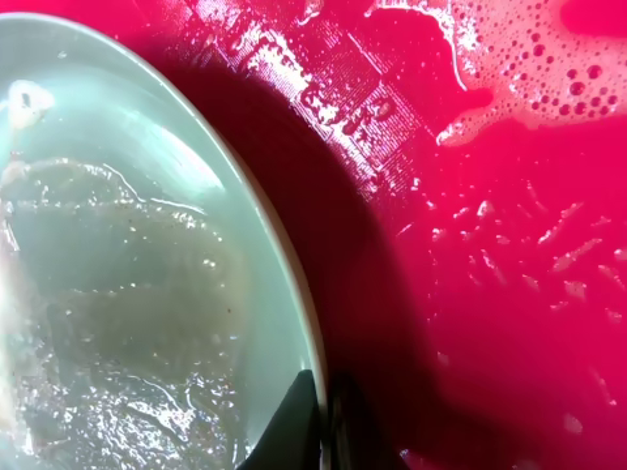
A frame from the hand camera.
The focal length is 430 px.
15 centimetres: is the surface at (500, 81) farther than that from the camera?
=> no
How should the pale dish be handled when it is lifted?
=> Grip the rim securely and keep it level
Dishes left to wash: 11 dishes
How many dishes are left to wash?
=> There are 11 dishes left to wash.
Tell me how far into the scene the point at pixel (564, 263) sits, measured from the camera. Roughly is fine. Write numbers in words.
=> seven centimetres
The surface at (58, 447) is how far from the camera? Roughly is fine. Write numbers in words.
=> thirteen centimetres
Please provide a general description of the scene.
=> A pale, greenish-white dish with a curved rim occupies the left side of the view, with a wet, glistening greyish area inside it. It rests on or above a bright red surface that is scattered with water droplets and a patch of foam. The dark tips of a gripper are visible at the bottom, on either side of the rim.
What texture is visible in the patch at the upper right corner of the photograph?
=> Frothy, with many small bubbles
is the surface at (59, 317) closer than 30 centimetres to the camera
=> yes
